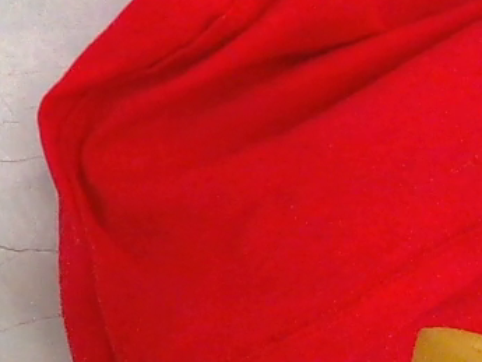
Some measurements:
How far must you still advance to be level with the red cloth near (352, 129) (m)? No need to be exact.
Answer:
about 0.07 metres
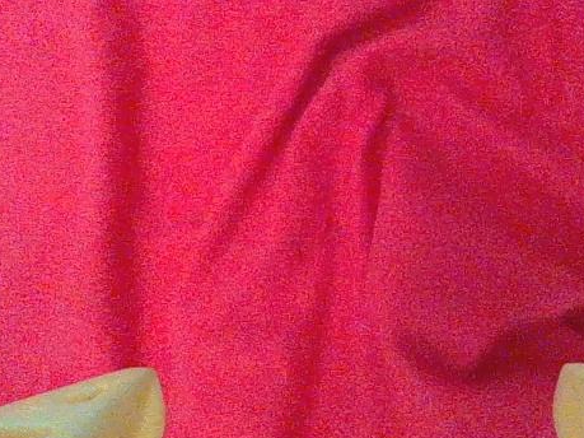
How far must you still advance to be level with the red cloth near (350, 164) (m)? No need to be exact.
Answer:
about 0.12 metres
